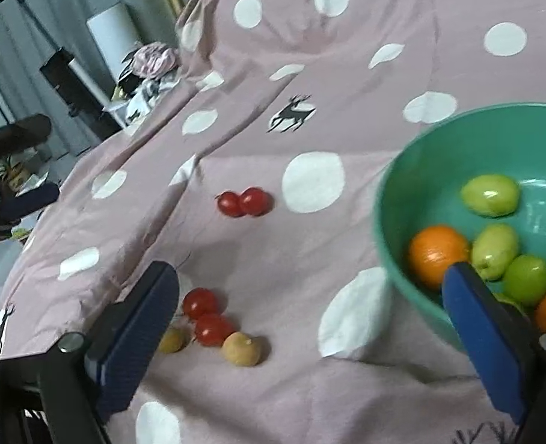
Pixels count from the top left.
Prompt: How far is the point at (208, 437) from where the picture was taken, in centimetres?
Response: ~19.6 cm

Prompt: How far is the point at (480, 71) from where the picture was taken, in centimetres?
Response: ~41.2 cm

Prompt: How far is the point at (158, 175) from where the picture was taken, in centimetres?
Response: ~53.8 cm

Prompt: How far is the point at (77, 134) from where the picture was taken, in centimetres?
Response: ~191.0 cm

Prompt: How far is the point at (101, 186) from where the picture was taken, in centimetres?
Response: ~58.0 cm

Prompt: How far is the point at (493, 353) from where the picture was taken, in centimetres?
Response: ~7.5 cm

